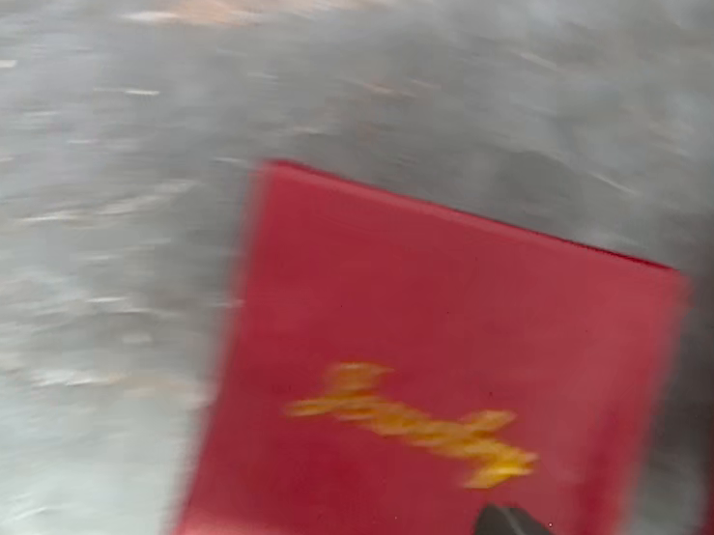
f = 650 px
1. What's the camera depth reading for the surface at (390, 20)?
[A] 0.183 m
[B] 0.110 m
A
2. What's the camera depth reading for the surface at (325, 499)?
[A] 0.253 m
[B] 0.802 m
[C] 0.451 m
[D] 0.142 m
D
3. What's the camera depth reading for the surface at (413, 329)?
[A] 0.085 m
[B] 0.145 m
B
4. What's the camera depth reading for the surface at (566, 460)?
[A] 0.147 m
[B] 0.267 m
A
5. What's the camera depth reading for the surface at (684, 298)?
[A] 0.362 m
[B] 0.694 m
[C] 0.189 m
C
